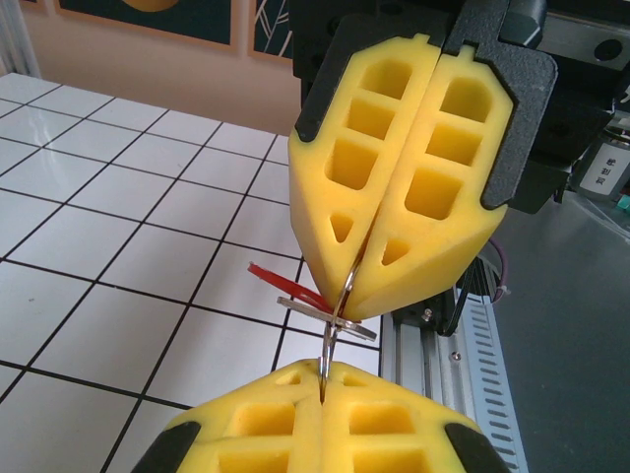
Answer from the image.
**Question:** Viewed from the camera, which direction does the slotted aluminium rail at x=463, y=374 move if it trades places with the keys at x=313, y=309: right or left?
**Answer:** left

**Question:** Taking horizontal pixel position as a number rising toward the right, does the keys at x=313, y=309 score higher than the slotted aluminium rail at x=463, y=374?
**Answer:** no

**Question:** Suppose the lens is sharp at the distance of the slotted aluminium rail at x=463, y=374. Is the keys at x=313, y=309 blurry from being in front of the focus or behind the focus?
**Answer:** in front of the focus

